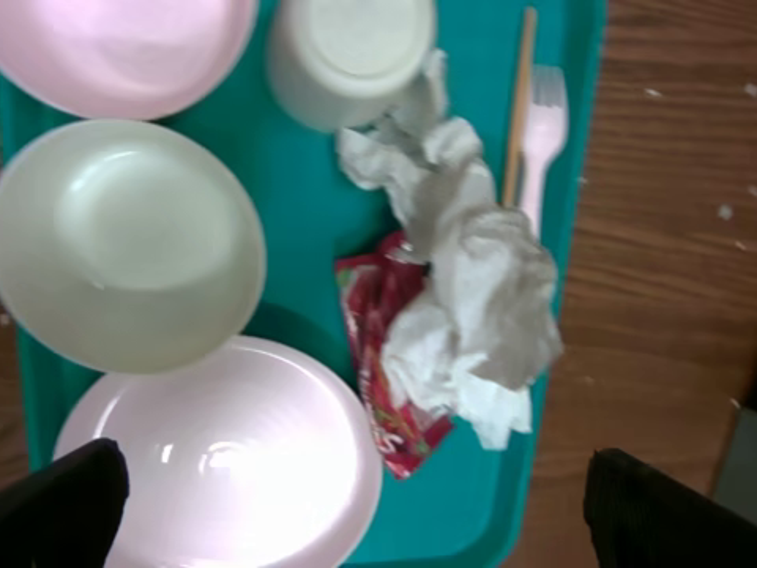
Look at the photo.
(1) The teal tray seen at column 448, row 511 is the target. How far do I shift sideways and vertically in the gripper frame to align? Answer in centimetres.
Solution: Move 6 cm to the right and 23 cm down.
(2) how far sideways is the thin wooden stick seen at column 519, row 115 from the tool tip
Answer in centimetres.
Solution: About 9 cm to the right.
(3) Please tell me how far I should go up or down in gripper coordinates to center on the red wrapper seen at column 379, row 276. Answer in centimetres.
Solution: Shift 5 cm down.
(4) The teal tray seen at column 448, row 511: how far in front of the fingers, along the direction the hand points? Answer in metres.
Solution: Estimated 0.18 m.
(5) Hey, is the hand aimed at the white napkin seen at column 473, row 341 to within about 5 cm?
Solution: Nope.
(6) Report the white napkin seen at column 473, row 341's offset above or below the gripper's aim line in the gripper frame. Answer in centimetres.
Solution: Go 6 cm down.
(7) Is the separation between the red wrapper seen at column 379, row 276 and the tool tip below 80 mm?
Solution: Nope.
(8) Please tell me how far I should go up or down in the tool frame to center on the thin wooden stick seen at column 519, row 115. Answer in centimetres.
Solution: Move the gripper 3 cm up.
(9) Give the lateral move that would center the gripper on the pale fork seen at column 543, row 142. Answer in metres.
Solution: Close to 0.10 m to the right.
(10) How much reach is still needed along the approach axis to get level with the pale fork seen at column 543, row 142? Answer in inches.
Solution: 9 in forward.
